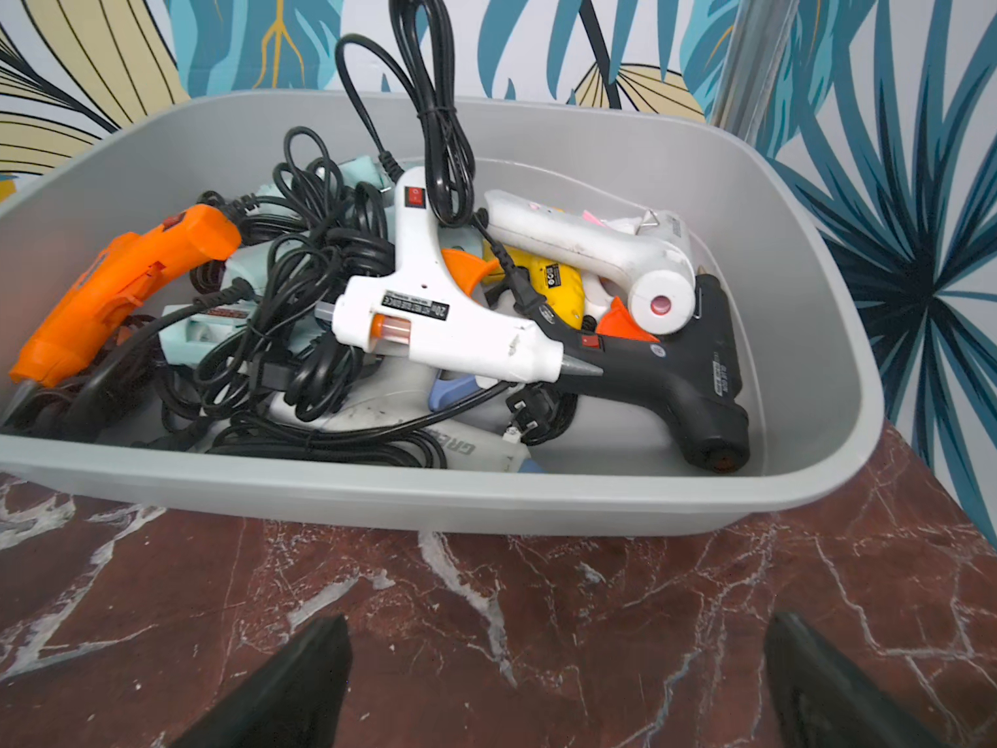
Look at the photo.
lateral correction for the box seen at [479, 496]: left
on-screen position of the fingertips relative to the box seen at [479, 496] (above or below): below
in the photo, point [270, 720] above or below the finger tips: below
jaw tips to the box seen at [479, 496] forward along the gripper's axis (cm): 6.0
